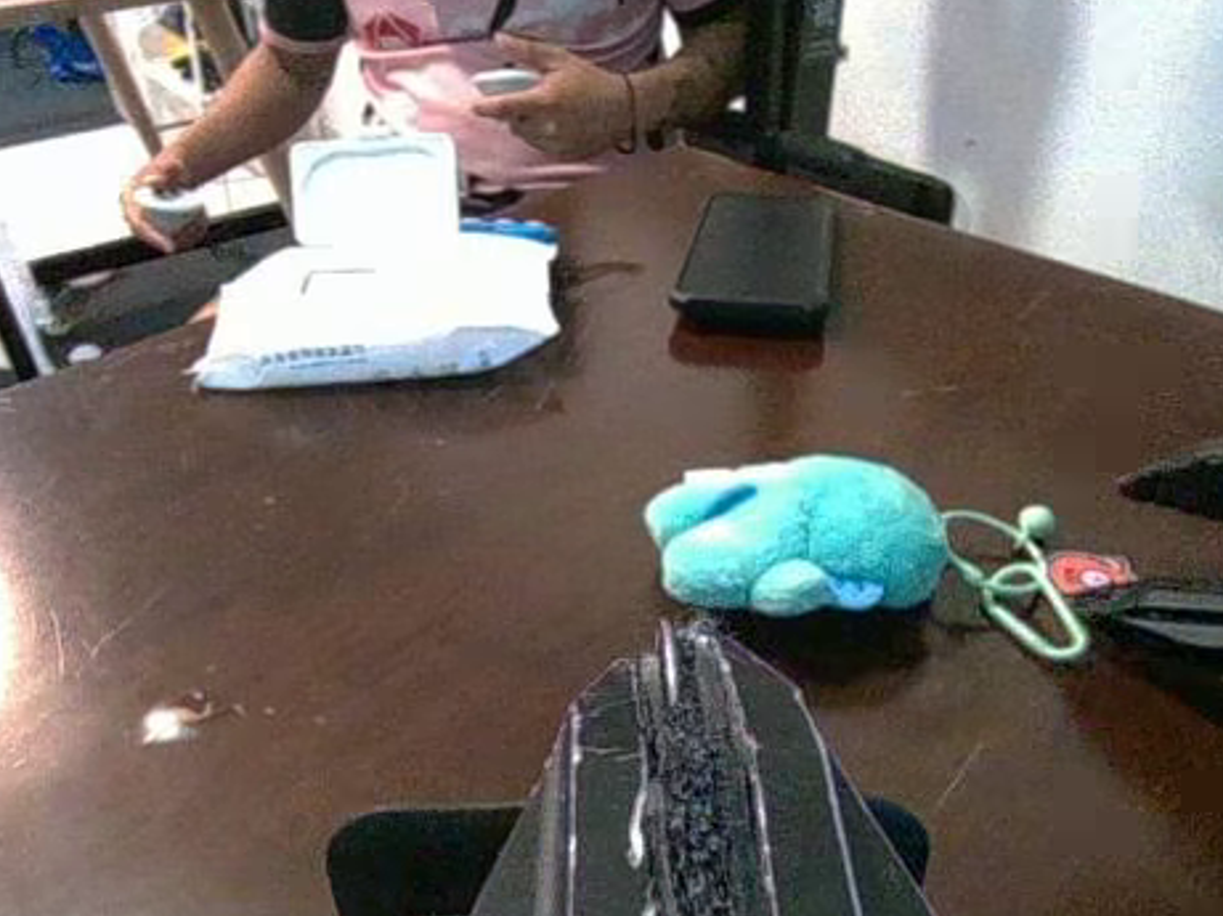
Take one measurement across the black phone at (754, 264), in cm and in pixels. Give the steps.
Physical size ≈ 7.1 cm
Edge pixels: (685, 264), (829, 264)
Size in the image = 829 - 685 = 144 px
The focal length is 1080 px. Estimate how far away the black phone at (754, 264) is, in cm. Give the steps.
Distance = focal length * physical size / size in the image = 1080 * 7.1 / 144 = 53.2 cm
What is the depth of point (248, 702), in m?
0.341
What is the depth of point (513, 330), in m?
0.481
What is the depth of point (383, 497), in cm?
42.6
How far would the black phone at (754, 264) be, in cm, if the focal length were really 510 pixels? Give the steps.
Distance = focal length * physical size / size in the image = 510 * 7.1 / 144 = 25.1 cm
